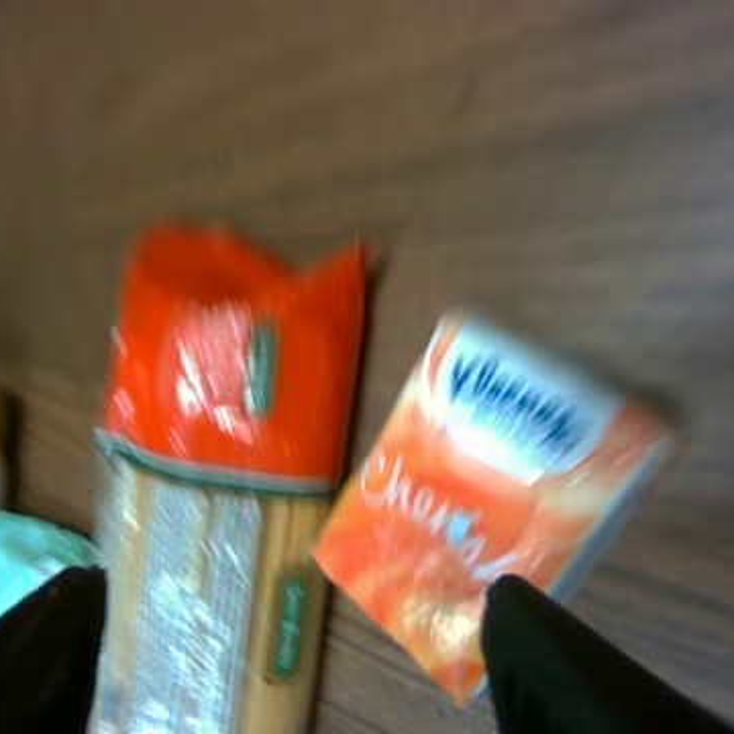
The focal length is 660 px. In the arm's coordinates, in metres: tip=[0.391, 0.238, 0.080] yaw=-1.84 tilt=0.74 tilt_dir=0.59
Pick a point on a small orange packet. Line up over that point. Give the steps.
Small orange packet: pixel (510, 465)
Spot straight below the gripper: (445, 534)
Offset right in the image ≈ 0.014 m
Offset up in the image ≈ 0.015 m
Image right, in the arm's axes = (cos(yaw), sin(yaw)) = (cos(-1.84), sin(-1.84)) = (-0.266, -0.964)
Image up, in the arm's axes = (-sin(yaw), cos(yaw)) = (0.964, -0.266)
Move = offset right * image right + offset up * image up = 0.014 * (-0.266, -0.964) + 0.015 * (0.964, -0.266) = (0.011, -0.017) m
Target = tip + move = (0.391, 0.238) + (0.011, -0.017) = (0.402, 0.221) m
Distance to move = sqrt(0.011^2 + (-0.017)^2) = 0.02025 m
Lined up before the move (within 0.02 m)? 0.02025 >= 0.02, so no
